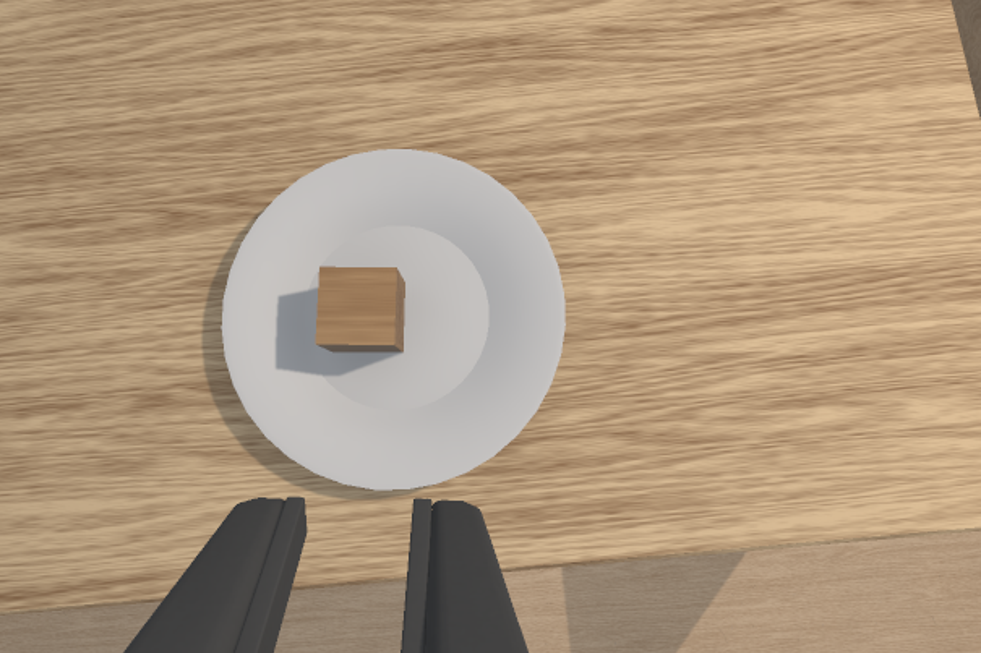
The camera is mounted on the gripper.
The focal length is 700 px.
Only counting the approach direction, the plate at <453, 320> is forward of the fingertip plane by 24.0 centimeters.
To center the point at <605, 23> on the tool axis, the gripper moves 9.1 centimeters right and 4.7 centimeters up.
The cube at <360, 310> sits 22.5 centimeters from the gripper's fingertips.
The straight-line distance between the gripper tips and the point at <214, 149> is 31.8 centimeters.
To center on the plate, the arm must translate right.
